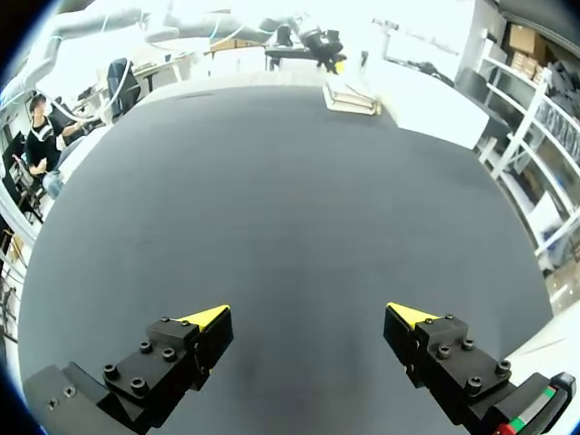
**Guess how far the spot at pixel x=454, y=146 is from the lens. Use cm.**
48.7 cm.

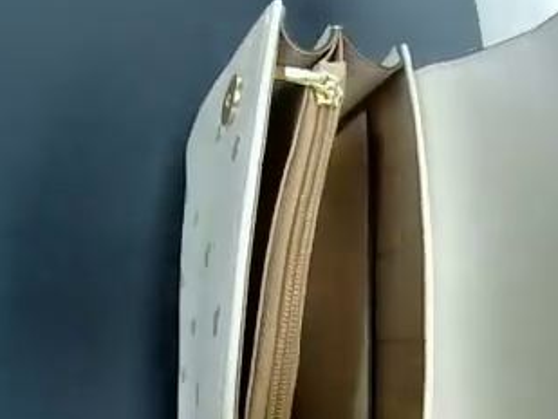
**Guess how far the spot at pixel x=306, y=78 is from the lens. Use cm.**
10.3 cm.

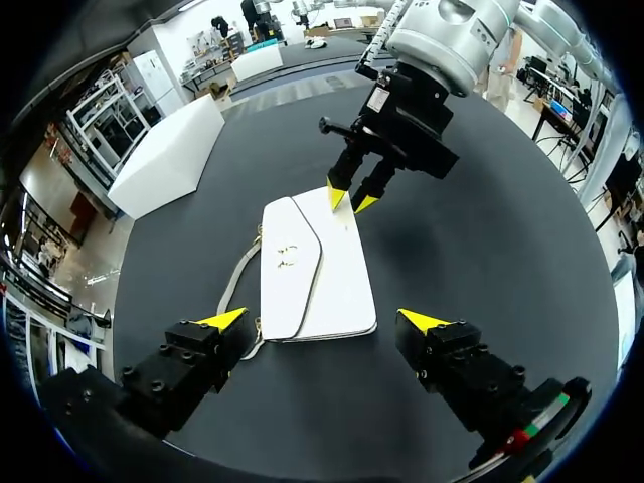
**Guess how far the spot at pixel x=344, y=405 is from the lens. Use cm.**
20.8 cm.

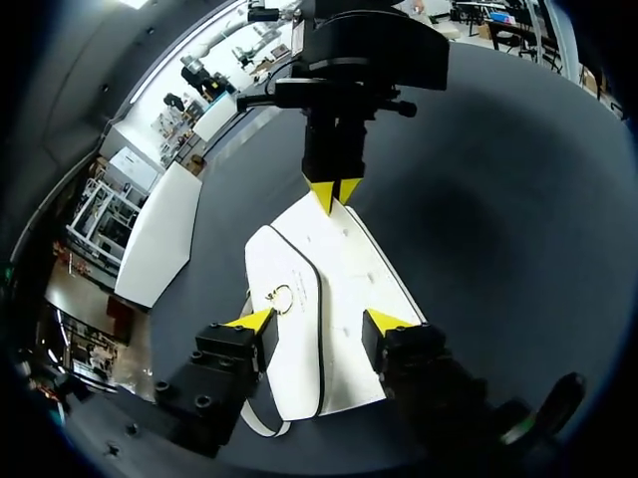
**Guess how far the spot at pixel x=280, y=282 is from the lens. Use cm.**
19.2 cm.

